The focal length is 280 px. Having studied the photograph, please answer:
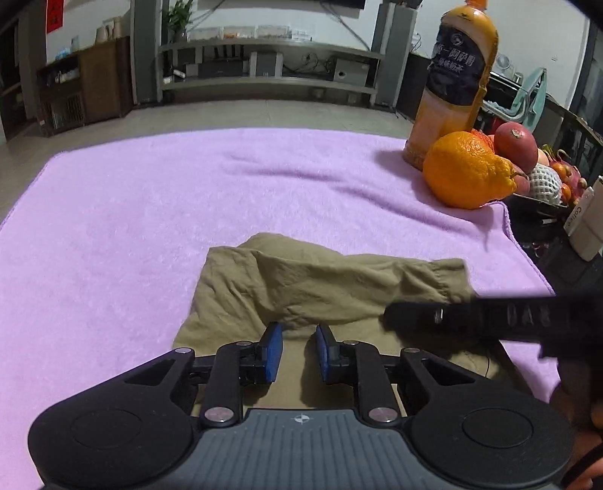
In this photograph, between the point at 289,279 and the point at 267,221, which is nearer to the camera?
the point at 289,279

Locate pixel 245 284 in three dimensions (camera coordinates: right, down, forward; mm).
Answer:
(-35, 12, 171)

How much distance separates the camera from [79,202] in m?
0.237

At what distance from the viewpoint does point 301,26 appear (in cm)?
155.4

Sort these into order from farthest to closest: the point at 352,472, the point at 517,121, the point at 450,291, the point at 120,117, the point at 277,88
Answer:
1. the point at 277,88
2. the point at 120,117
3. the point at 517,121
4. the point at 450,291
5. the point at 352,472

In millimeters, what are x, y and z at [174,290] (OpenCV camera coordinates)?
(-90, 17, 181)

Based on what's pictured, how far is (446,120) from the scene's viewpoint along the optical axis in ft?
0.992

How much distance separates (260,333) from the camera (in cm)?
15.6

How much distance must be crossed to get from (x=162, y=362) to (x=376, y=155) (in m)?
0.386

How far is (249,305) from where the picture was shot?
0.165 metres

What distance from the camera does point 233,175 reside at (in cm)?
29.1

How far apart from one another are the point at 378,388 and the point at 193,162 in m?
0.322

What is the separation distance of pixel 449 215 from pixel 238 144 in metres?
0.281

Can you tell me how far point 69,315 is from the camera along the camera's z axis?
0.150m

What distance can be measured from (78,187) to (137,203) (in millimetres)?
119

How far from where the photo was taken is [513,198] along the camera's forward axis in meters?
0.302

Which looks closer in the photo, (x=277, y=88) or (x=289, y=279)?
(x=289, y=279)

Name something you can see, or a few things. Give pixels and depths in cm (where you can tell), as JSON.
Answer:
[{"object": "khaki garment", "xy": [339, 279], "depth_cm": 16.8}, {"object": "purple towel", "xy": [112, 225], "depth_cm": 21.8}, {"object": "tall orange drink bottle", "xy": [452, 75], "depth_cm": 26.2}, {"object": "white container", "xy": [588, 225]}]
